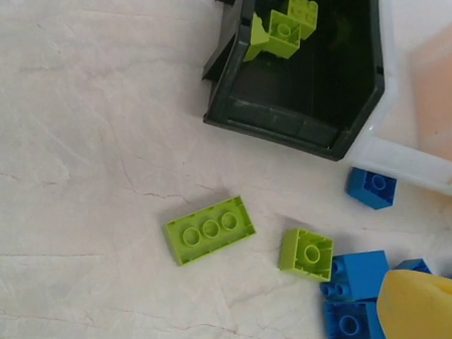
Is the gripper lined up with the long lime brick located at <208, 228> to within 5 cm? No.
Would the gripper still be short of the long lime brick located at <208, 228> after advancing 30 cm in the direction it points? No.
How far forward, along the gripper's axis, is the small lime brick located at <306, 253> from the tips of the jaws? Answer in a sentence. Measured along the approach axis, the fingertips are short of the small lime brick located at <306, 253> by 16.5 cm.
How far is the small lime brick located at <306, 253> displaced sideways from the gripper fingers? Answer in a sentence. The TCP must translate sideways to align with the small lime brick located at <306, 253>, by 9.8 cm to the right.
